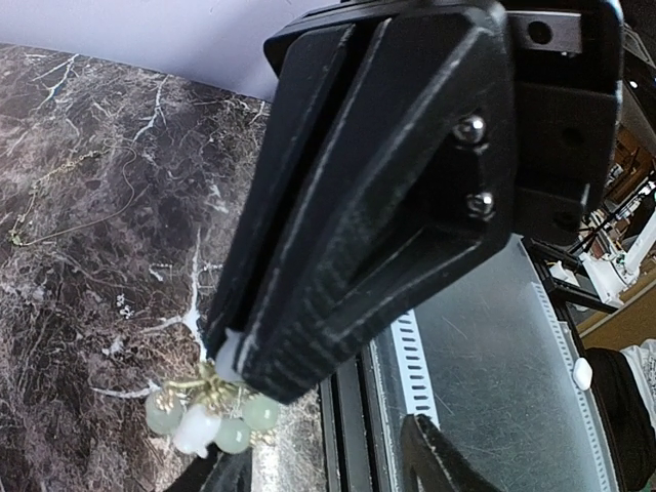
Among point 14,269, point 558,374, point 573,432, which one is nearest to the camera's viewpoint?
point 14,269

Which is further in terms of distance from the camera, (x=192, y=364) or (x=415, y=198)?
(x=192, y=364)

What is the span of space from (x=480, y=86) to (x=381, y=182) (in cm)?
2.7

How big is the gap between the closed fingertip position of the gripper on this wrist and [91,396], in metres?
0.20

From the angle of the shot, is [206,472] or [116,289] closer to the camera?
[206,472]

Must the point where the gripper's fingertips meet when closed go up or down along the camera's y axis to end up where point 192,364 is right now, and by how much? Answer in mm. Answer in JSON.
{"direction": "down", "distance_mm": 36}

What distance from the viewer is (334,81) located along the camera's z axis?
68mm

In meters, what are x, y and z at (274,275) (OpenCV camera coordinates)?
(-0.008, 0.005, 0.059)

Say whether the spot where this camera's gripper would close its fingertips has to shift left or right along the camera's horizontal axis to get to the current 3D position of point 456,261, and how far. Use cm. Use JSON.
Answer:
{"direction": "right", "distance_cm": 3.0}

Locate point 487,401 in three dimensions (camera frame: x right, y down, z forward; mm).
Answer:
(194, 177, 349)

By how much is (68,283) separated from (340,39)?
10.97 inches

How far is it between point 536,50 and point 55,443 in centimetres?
30.4

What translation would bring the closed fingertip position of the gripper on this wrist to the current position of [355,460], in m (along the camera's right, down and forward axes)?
(0.027, 0.121, 0.159)

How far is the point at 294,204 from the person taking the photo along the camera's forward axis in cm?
6.1

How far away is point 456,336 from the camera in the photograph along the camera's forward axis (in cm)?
39.4

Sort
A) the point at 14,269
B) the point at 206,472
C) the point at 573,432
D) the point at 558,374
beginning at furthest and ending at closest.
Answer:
the point at 558,374
the point at 573,432
the point at 14,269
the point at 206,472

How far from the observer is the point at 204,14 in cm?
48.9

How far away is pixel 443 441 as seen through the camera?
73 mm

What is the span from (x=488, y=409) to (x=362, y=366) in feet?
0.56

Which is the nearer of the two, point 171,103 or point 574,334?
point 171,103

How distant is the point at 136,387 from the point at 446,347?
318 millimetres

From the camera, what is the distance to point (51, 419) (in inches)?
6.73

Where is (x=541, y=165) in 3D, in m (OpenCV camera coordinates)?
(0.057, -0.021, 0.077)

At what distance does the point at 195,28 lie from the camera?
504mm

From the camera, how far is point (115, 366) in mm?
219

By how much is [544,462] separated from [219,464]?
1.486 ft

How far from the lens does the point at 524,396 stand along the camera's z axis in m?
0.38
